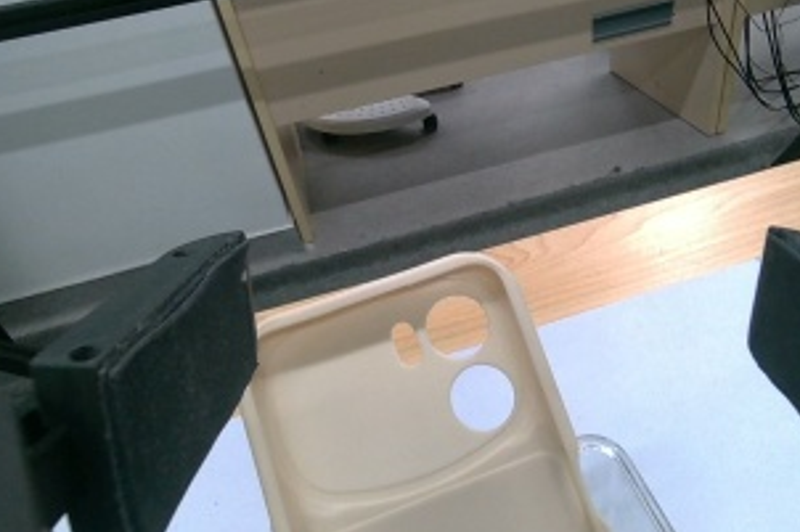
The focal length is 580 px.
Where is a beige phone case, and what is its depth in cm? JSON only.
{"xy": [411, 432], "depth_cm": 16.1}
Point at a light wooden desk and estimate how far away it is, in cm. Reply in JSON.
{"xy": [478, 25], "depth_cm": 129.2}
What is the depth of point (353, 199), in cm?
161.4
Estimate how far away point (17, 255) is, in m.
1.278
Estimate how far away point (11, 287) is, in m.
1.319
